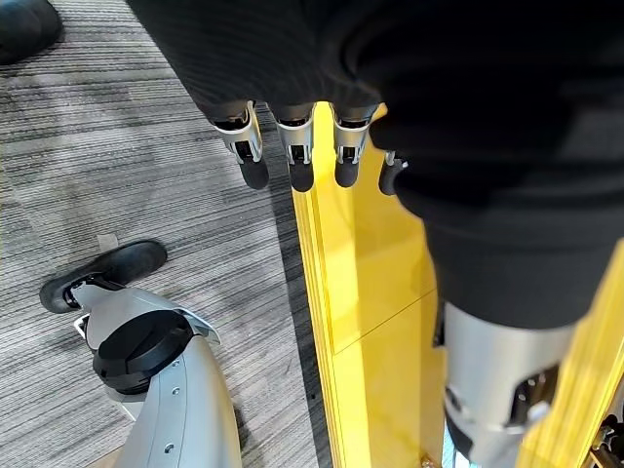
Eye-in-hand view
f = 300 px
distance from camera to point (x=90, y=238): 0.50 m
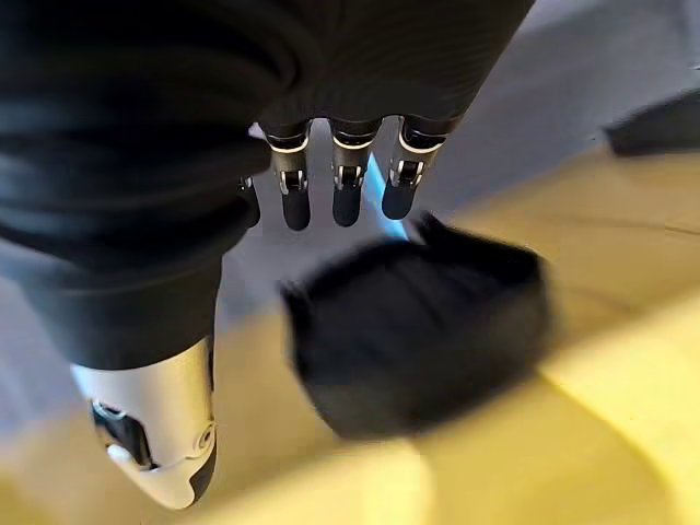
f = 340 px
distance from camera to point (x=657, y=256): 0.21 m
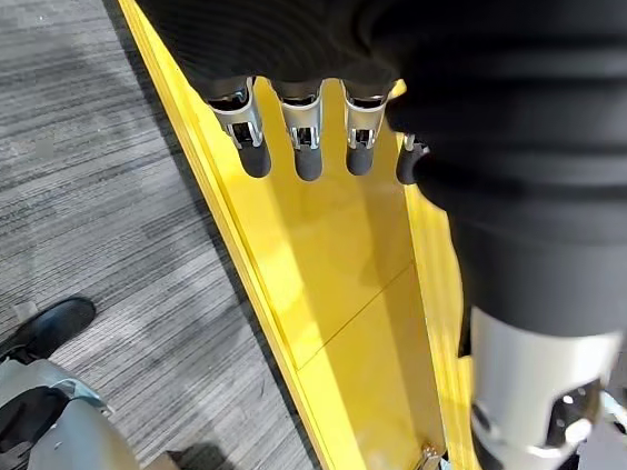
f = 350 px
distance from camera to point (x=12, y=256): 0.54 m
